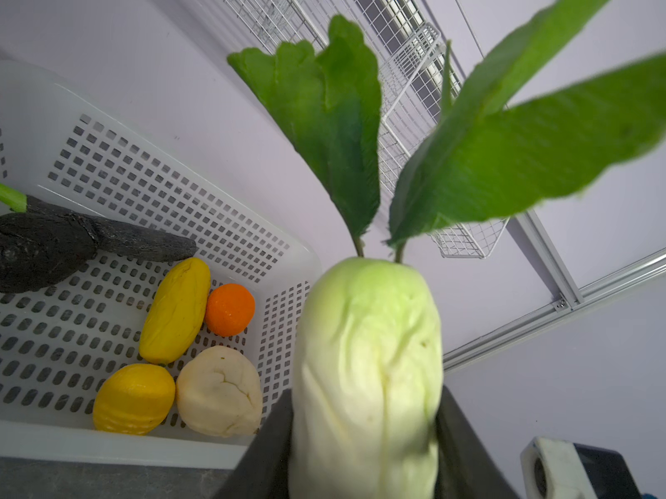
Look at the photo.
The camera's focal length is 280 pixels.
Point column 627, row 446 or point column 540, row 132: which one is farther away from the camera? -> point column 627, row 446
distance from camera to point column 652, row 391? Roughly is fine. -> 18 in
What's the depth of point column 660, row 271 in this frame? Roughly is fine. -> 21 in
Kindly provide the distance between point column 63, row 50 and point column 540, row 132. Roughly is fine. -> 22 in
